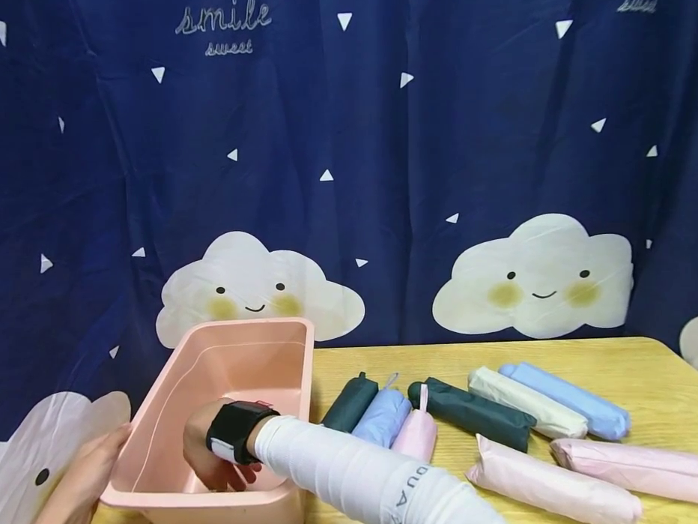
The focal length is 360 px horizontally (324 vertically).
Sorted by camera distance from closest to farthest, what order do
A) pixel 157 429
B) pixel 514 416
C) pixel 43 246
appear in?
1. pixel 43 246
2. pixel 157 429
3. pixel 514 416

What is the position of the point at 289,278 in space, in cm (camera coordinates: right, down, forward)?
(-12.2, 3.8, 72.3)

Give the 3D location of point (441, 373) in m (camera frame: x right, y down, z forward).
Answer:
(0.173, 0.235, 0.698)

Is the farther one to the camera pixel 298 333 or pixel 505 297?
pixel 505 297

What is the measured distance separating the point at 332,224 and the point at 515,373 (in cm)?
43.3

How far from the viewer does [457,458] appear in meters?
0.556

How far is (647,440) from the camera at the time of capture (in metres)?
0.571

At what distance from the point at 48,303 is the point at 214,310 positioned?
0.379 m

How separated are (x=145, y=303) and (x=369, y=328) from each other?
45.5 cm

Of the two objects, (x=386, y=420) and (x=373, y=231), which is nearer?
(x=386, y=420)

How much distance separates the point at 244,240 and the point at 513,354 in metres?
0.590

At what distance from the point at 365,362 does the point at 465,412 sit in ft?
0.746

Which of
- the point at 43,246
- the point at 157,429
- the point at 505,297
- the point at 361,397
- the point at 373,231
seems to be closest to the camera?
the point at 43,246

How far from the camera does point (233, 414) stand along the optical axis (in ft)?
1.206

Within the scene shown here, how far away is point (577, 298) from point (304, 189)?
0.598 metres

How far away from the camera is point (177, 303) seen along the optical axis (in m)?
0.719

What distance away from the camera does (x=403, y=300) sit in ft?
2.459

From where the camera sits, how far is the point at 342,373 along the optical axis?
71.4cm

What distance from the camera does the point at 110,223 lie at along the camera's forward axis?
1.727 ft

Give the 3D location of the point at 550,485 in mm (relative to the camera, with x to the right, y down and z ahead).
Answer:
(251, 312, 476)

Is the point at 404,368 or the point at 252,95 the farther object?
the point at 404,368

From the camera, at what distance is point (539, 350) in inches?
29.66

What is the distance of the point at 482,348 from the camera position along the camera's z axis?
30.59 inches
